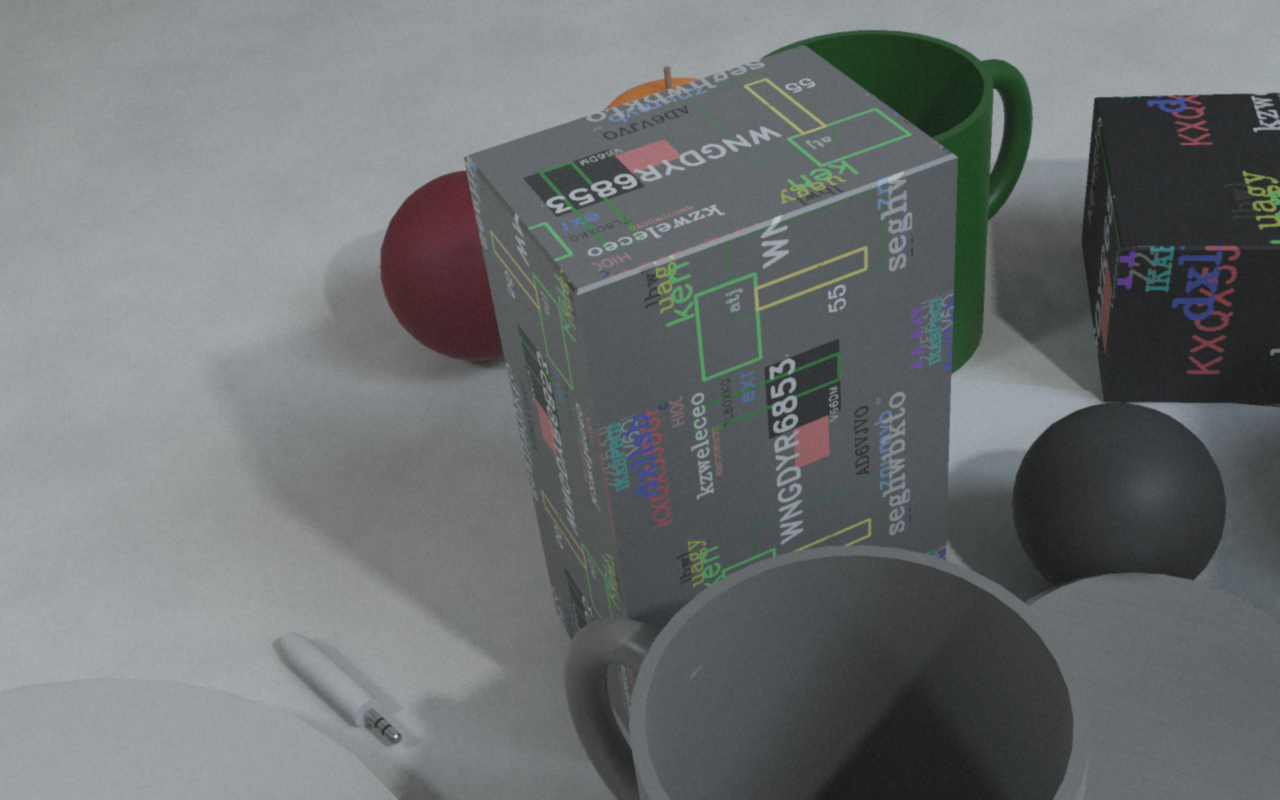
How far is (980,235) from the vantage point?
0.51 m

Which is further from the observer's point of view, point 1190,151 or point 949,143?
point 1190,151

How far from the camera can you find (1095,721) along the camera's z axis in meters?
0.37

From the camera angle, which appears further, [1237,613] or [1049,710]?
[1237,613]

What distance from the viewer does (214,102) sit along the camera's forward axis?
74.0 cm

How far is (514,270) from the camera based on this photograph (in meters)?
0.35

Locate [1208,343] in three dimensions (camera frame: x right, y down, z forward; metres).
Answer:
(0.178, -0.018, 0.484)

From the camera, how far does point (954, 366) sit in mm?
525

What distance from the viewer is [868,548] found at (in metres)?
0.32

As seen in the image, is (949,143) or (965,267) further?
(965,267)

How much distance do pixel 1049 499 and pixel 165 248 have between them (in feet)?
1.29

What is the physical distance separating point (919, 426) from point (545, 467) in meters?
0.10

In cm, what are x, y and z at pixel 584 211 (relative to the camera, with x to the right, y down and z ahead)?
(-1.2, -4.1, 33.3)

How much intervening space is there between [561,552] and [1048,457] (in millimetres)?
134

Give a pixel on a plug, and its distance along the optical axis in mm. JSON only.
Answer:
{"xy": [337, 684], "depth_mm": 436}

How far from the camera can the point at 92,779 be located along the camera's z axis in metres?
0.42

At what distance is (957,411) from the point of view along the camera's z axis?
510 millimetres

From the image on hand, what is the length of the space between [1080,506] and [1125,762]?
0.07 m
